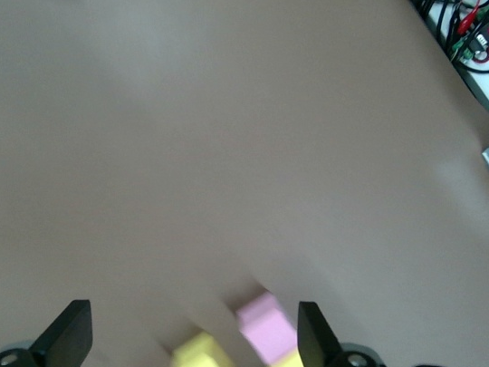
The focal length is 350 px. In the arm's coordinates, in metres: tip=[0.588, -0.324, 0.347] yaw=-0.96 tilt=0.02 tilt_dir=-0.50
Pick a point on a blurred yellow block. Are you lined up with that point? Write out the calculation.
Blurred yellow block: at (200, 366)
Where the gripper would land: (205, 211)
Gap right in the image: about -0.010 m
Gap up in the image: about -0.210 m
Image right, in the arm's axes = (cos(yaw), sin(yaw)) = (cos(-0.96), sin(-0.96)) = (0.574, -0.819)
Image up, in the arm's axes = (-sin(yaw), cos(yaw)) = (0.819, 0.574)
Move = gap right * image right + gap up * image up = -0.010 * (0.574, -0.819) + (-0.210) * (0.819, 0.574) = (-0.178, -0.112) m
Goal = tip + move = (0.588, -0.324) + (-0.178, -0.112) = (0.410, -0.436) m
Distance to move = sqrt((-0.178)^2 + (-0.112)^2) = 0.210 m
Lined up (within 0.02 m)? 0.210 >= 0.02, so no
